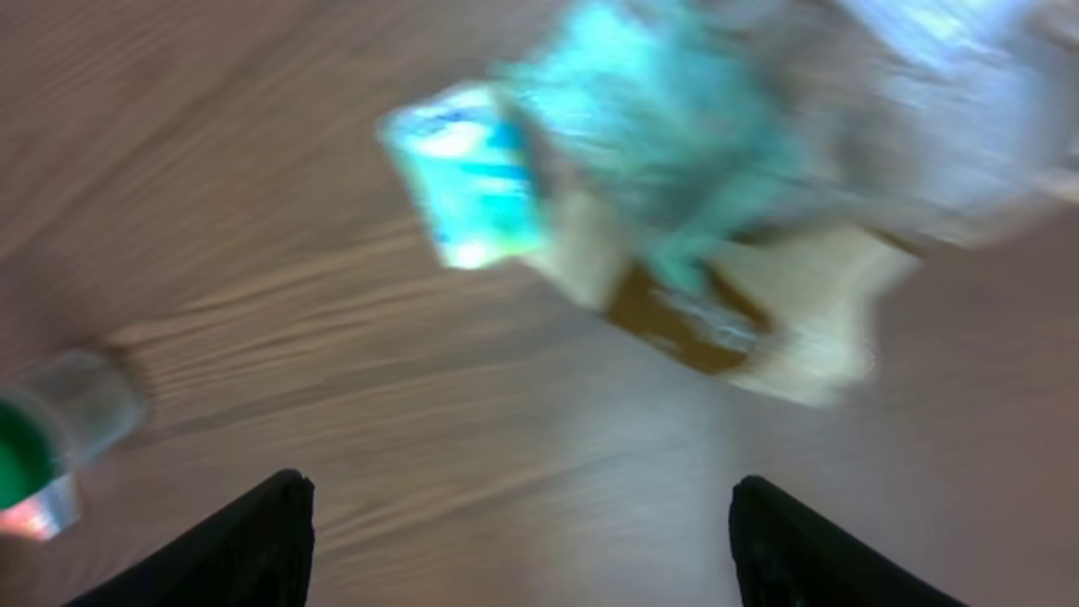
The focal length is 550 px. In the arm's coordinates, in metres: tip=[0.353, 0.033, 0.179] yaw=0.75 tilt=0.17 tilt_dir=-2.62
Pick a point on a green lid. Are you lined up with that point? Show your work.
Green lid: at (27, 469)
Going straight down, the gripper lands at: (600, 233)
Gap right in the image ≈ -0.292 m
Gap up in the image ≈ -0.126 m
Image right, in the arm's axes = (cos(yaw), sin(yaw)) = (cos(0.75), sin(0.75)) = (0.732, 0.682)
Image up, in the arm's axes = (-sin(yaw), cos(yaw)) = (-0.682, 0.732)
Move = gap right × image right + gap up × image up = -0.292 × (0.732, 0.682) + (-0.126) × (-0.682, 0.732) = (-0.128, -0.291) m
Target = tip + move = (0.353, 0.033) + (-0.128, -0.291) = (0.225, -0.258) m
Distance to move = √((-0.128)² + (-0.291)²) = 0.318 m
Lined up (within 0.02 m)? 0.318 ≥ 0.02, so no
